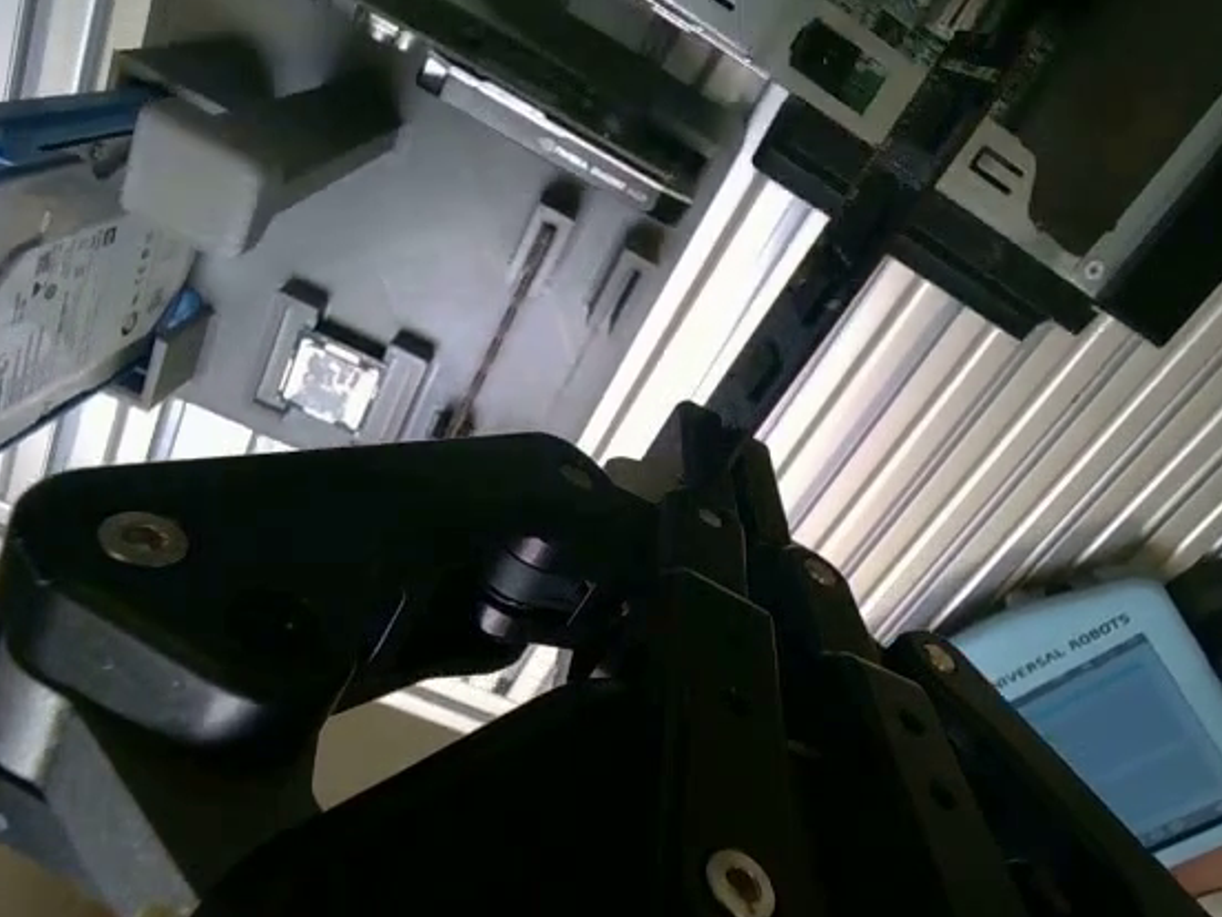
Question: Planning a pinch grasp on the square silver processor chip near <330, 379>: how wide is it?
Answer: 36 millimetres

